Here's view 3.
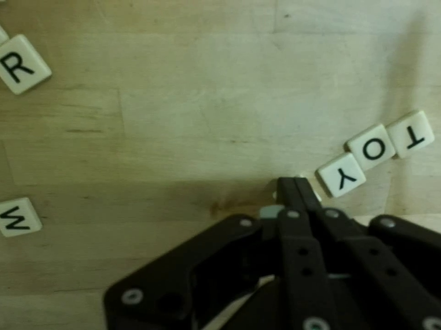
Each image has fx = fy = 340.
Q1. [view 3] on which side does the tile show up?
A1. left

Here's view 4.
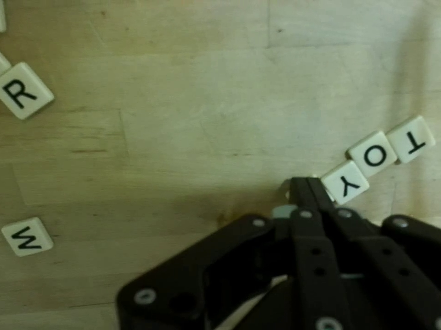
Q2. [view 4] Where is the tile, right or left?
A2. left

